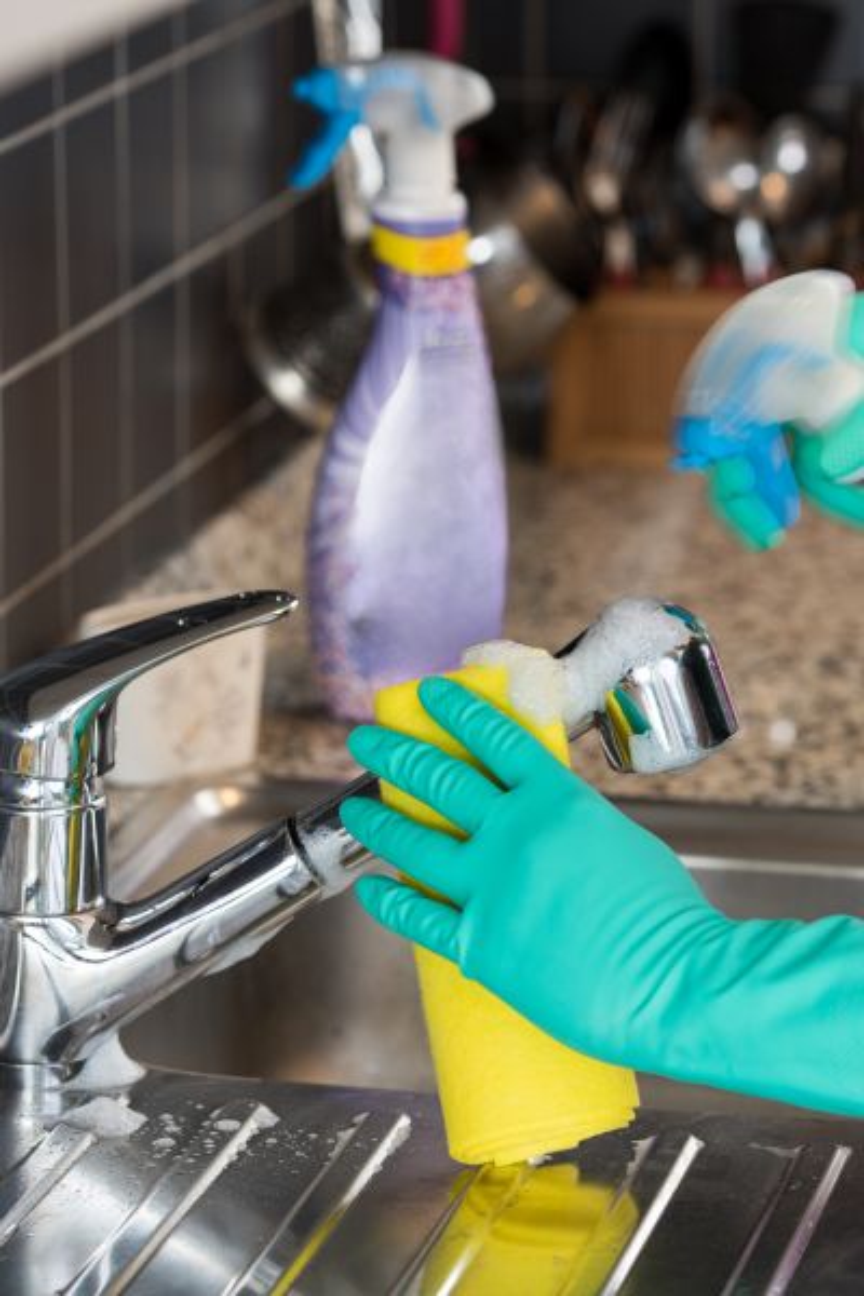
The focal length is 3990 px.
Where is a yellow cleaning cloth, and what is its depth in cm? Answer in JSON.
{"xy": [489, 1033], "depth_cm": 131.2}
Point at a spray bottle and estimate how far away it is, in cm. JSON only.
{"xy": [409, 405], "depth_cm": 164.5}
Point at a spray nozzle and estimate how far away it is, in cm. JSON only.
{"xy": [394, 119], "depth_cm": 161.6}
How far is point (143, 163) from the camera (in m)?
1.780
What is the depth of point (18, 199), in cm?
162.0
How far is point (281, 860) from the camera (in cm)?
138.2
